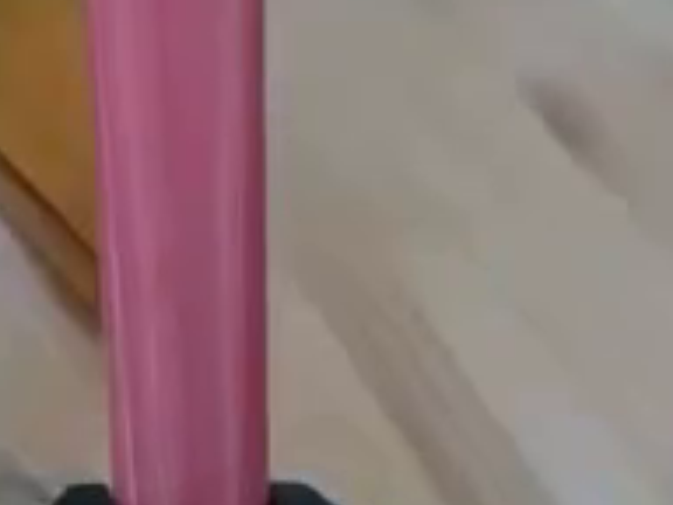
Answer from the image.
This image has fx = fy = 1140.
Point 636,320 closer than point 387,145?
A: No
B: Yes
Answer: B
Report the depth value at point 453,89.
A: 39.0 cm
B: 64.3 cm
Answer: A
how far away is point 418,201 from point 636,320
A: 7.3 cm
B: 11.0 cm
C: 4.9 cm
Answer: A
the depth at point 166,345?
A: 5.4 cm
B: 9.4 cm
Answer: B
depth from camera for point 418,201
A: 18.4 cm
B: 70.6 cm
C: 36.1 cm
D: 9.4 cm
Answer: C
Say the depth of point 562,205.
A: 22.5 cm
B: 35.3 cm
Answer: B
